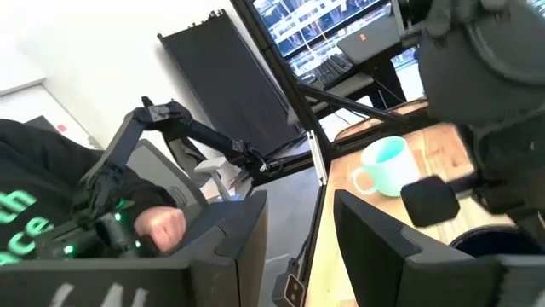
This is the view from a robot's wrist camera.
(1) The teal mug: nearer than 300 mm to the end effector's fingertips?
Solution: No.
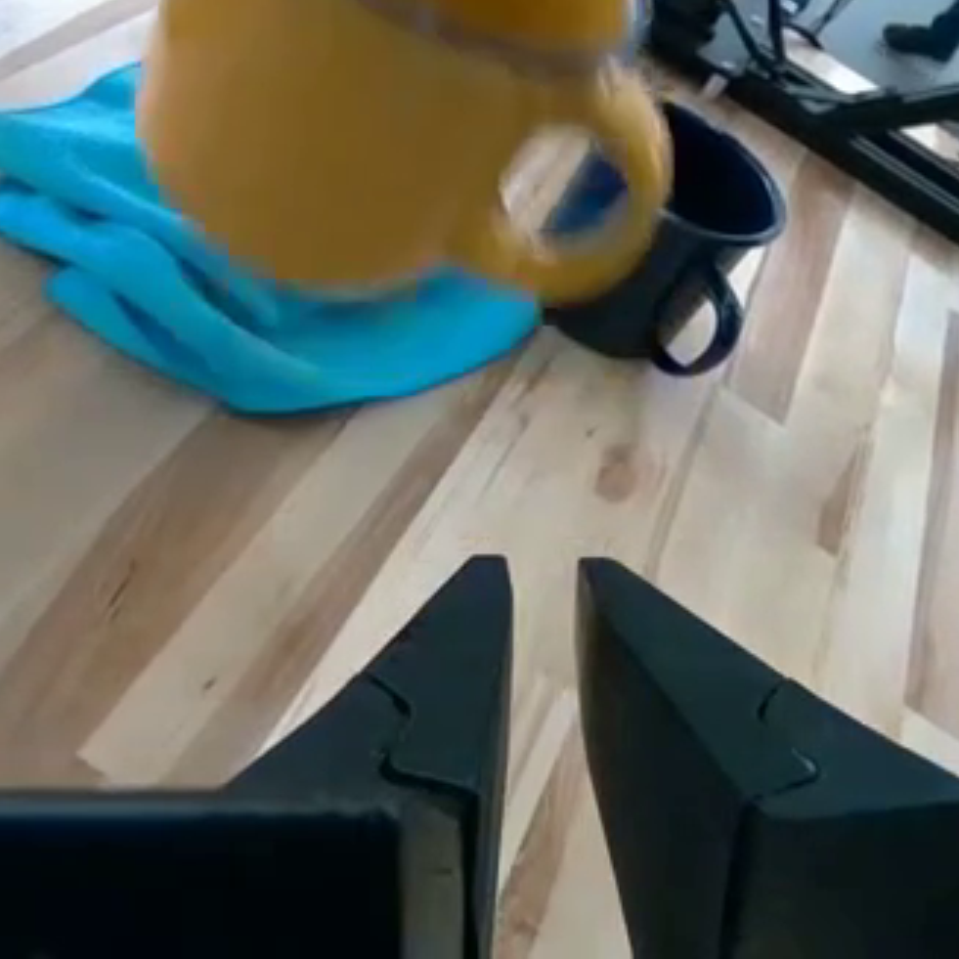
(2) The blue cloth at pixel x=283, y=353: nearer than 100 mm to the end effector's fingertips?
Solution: No.
